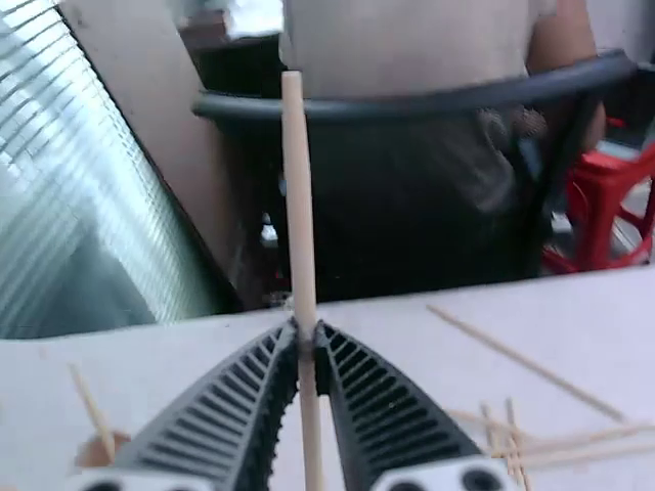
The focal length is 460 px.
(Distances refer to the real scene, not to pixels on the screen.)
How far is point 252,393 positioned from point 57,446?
41.1cm

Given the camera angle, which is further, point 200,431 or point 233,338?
point 233,338

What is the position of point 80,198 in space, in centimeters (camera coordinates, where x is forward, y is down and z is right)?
(81.6, -7.4, -41.5)

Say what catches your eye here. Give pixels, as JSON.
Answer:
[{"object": "dark chair", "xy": [409, 102]}]

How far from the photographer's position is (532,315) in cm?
42.5

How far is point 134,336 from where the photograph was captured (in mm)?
480

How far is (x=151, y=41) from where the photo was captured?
3.766 ft

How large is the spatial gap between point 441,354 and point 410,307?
55 millimetres

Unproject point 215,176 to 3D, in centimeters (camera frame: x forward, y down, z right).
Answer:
(130.1, -18.2, -28.7)

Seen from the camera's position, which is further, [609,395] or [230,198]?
[230,198]

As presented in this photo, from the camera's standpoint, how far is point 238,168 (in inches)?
58.02

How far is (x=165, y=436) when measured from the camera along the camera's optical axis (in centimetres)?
9.0

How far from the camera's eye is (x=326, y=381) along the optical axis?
12.0cm

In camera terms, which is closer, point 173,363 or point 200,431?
point 200,431

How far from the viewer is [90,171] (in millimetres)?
855

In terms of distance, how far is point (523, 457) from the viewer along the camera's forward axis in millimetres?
348

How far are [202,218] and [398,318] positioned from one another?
84.0cm

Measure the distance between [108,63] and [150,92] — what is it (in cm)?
13.3
